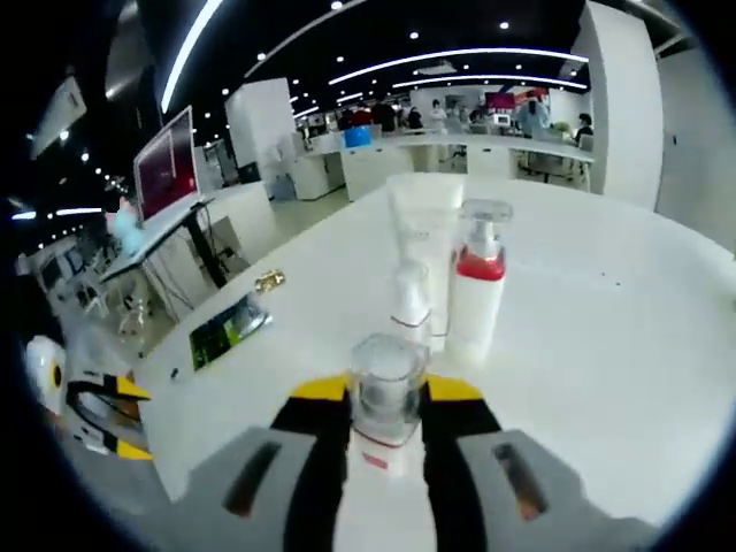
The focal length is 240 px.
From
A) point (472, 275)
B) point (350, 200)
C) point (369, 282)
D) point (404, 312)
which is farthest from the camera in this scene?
point (350, 200)

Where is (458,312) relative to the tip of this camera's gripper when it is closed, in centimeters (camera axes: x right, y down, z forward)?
(5.0, -2.0, 6.5)

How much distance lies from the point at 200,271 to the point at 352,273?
1621mm

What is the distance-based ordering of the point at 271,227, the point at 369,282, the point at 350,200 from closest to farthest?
the point at 369,282 < the point at 271,227 < the point at 350,200

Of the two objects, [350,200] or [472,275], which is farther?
[350,200]

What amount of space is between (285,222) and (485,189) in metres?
2.86

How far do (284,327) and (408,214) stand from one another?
25.0 centimetres

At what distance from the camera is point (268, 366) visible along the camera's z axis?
26.2 centimetres

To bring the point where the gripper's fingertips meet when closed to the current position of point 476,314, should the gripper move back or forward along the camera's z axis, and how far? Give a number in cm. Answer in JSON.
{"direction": "forward", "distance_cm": 5.4}

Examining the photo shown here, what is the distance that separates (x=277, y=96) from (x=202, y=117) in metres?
2.06

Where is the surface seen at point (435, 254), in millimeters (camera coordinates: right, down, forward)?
(39, -11, 182)

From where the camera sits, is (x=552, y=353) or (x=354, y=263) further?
(x=354, y=263)

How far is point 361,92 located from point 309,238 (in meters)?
6.03

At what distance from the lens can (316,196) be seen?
143.19 inches

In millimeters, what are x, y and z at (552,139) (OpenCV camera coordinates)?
(2347, -1815, 2397)

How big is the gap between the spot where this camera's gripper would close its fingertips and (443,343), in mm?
123

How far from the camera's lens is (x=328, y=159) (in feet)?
11.68

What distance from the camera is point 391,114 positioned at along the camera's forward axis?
4257 mm

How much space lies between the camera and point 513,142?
2056 millimetres

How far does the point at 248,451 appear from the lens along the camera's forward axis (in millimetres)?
44

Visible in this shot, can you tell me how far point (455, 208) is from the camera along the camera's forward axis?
0.527 feet

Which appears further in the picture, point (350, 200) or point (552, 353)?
point (350, 200)

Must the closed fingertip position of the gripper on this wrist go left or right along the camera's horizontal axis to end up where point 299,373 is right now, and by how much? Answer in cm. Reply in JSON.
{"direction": "left", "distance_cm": 11.0}

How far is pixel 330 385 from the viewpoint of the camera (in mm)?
89

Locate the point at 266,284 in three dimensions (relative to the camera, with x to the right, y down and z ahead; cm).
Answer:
(-22.4, 2.9, 41.9)

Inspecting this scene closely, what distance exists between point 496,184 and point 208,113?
5987 millimetres

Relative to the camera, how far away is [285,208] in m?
3.58
